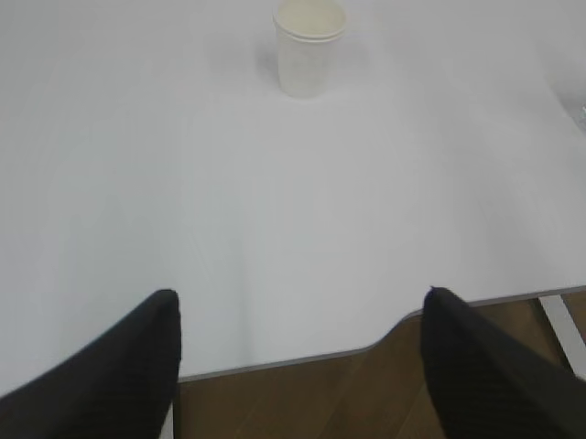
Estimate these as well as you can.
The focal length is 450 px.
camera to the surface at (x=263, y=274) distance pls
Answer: 0.388 metres
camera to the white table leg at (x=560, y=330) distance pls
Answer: 1.111 metres
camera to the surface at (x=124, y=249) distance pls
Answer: 0.391 metres
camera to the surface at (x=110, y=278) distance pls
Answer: 0.376 metres
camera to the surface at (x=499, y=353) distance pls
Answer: 0.086 metres
